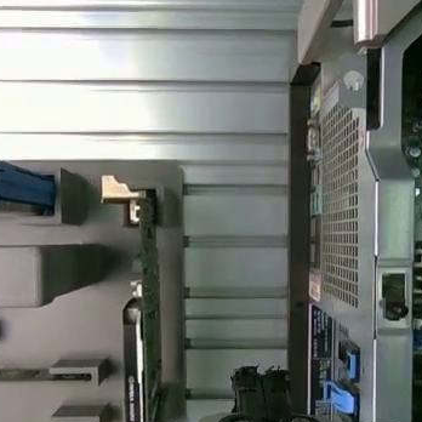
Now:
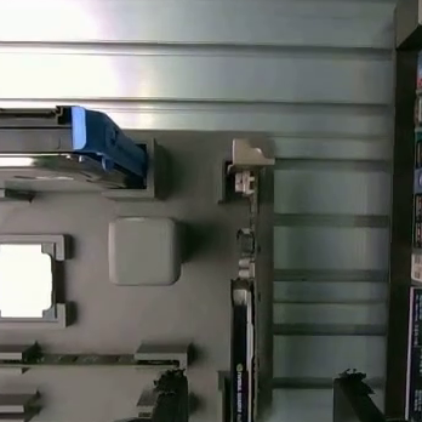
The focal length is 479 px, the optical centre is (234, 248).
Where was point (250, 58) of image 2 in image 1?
[159, 93]
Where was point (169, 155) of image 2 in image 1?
[85, 183]
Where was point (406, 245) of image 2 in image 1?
[303, 264]
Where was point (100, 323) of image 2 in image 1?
[21, 339]
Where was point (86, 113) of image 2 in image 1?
out of view
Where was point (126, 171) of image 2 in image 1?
[25, 202]
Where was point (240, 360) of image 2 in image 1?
[131, 373]
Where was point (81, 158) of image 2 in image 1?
out of view
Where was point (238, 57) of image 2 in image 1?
[148, 92]
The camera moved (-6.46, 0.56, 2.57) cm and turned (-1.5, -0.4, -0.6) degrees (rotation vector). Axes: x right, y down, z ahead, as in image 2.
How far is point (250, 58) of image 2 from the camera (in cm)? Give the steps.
Match in image 1: (159, 93)
Lens distortion: small
Without the rotation = (159, 93) rotated by (1.5, 0.4, 0.6) degrees = (163, 78)
Shift in x = 163 - 250 = -87 px
Pixels from centre = 163 - 234 = -71 px
Depth = (focal length · move right - pixels from centre · move ahead) / shift = (479 · (-6.46) - (-71) · 2.57) / (-87) = (-3094.34 - (-182.47)) / (-87) = -2911.87 / (-87) = 33.5 cm
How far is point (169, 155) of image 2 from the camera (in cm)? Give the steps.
Match in image 1: (85, 183)
Lens distortion: small
Without the rotation = (85, 183) rotated by (1.5, 0.4, 0.6) degrees = (89, 169)
Shift in x = 89 - 169 = -80 px
Pixels from centre = 89 - 234 = -145 px
Depth = (focal length · move right - pixels from centre · move ahead) / shift = (479 · (-6.46) - (-145) · 2.57) / (-80) = (-3094.34 - (-372.65)) / (-80) = -2721.69 / (-80) = 34.0 cm
